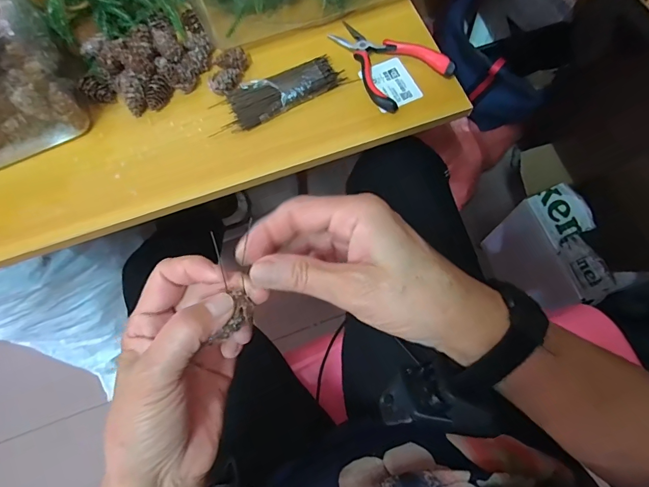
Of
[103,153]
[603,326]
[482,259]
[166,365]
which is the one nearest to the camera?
[166,365]

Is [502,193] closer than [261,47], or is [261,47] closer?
[261,47]

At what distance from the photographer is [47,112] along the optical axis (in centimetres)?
37.4

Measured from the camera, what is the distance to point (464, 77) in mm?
659

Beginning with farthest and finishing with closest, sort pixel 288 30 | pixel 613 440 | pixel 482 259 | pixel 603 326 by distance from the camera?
pixel 482 259
pixel 288 30
pixel 603 326
pixel 613 440

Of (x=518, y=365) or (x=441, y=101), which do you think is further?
(x=441, y=101)

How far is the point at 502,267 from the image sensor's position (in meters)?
0.806

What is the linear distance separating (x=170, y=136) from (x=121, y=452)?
30.9 cm

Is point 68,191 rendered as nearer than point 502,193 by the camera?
Yes

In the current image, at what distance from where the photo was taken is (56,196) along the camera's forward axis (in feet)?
1.377

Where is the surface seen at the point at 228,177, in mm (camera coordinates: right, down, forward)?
(-99, -69, 405)

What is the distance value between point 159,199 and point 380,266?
0.894ft

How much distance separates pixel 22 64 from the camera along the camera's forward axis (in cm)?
37.3

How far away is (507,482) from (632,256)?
72.2 centimetres

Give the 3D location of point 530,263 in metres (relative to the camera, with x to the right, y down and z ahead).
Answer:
(0.369, 0.035, 0.715)

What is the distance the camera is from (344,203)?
0.210 m

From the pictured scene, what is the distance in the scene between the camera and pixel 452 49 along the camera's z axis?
24.78 inches

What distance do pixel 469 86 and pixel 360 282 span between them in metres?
0.584

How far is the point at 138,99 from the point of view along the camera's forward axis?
40.6 centimetres

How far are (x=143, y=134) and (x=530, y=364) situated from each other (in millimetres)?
405

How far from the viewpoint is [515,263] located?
76.3cm

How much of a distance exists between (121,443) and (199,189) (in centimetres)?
25.4

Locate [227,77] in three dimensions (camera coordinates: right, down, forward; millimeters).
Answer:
(-102, -174, 407)
